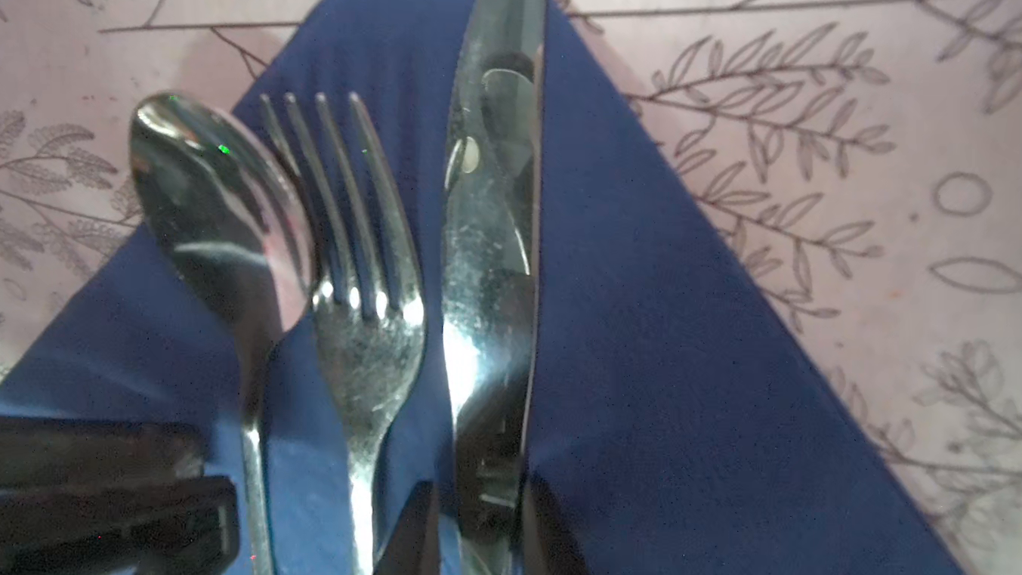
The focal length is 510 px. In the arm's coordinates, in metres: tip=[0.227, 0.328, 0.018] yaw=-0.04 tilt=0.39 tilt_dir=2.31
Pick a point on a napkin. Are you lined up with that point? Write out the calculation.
Napkin: pixel (772, 566)
Going straight down, the gripper lands at: (475, 512)
Error right in the image ≈ 0.051 m
Error up in the image ≈ -0.002 m
Image right, in the arm's axes = (cos(yaw), sin(yaw)) = (cos(-0.04), sin(-0.04)) = (0.999, -0.040)
Image up, in the arm's axes = (-sin(yaw), cos(yaw)) = (0.040, 0.999)
Move = error right × image right + error up × image up = 0.051 × (0.999, -0.040) + (-0.002) × (0.040, 0.999) = (0.051, -0.004) m
Target = tip + move = (0.227, 0.328) + (0.051, -0.004) = (0.278, 0.324) m
Distance to move = √(0.051² + (-0.004)²) = 0.051 m
Lined up (within 0.02 m)? 0.051 ≥ 0.02, so no
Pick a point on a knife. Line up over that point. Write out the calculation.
Knife: pixel (495, 115)
Going straight down, the gripper lands at: (475, 512)
Error right in the image ≈ 0.004 m
Error up in the image ≈ 0.068 m
Image right, in the arm's axes = (cos(yaw), sin(yaw)) = (cos(-0.04), sin(-0.04)) = (0.999, -0.040)
Image up, in the arm's axes = (-sin(yaw), cos(yaw)) = (0.040, 0.999)
Move = error right × image right + error up × image up = 0.004 × (0.999, -0.040) + 0.068 × (0.040, 0.999) = (0.007, 0.068) m
Target = tip + move = (0.227, 0.328) + (0.007, 0.068) = (0.234, 0.396) m
Distance to move = √(0.007² + 0.068²) = 0.068 m
Lined up before the move (within 0.02 m)? 0.068 ≥ 0.02, so no
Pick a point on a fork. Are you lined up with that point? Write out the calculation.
Fork: pixel (369, 326)
Going straight down, the gripper lands at: (475, 512)
Error right in the image ≈ -0.019 m
Error up in the image ≈ 0.033 m
Image right, in the arm's axes = (cos(yaw), sin(yaw)) = (cos(-0.04), sin(-0.04)) = (0.999, -0.040)
Image up, in the arm's axes = (-sin(yaw), cos(yaw)) = (0.040, 0.999)
Move = error right × image right + error up × image up = -0.019 × (0.999, -0.040) + 0.033 × (0.040, 0.999) = (-0.018, 0.034) m
Target = tip + move = (0.227, 0.328) + (-0.018, 0.034) = (0.209, 0.362) m
Distance to move = √((-0.018)² + 0.034²) = 0.038 m
Lined up (within 0.02 m)? 0.038 ≥ 0.02, so no
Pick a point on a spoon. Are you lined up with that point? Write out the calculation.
Spoon: pixel (223, 210)
Going straight down, the gripper lands at: (475, 512)
Error right in the image ≈ -0.040 m
Error up in the image ≈ 0.053 m
Image right, in the arm's axes = (cos(yaw), sin(yaw)) = (cos(-0.04), sin(-0.04)) = (0.999, -0.040)
Image up, in the arm's axes = (-sin(yaw), cos(yaw)) = (0.040, 0.999)
Move = error right × image right + error up × image up = -0.040 × (0.999, -0.040) + 0.053 × (0.040, 0.999) = (-0.038, 0.055) m
Target = tip + move = (0.227, 0.328) + (-0.038, 0.055) = (0.189, 0.383) m
Distance to move = √((-0.038)² + 0.055²) = 0.067 m
Lined up (within 0.02 m)? 0.067 ≥ 0.02, so no
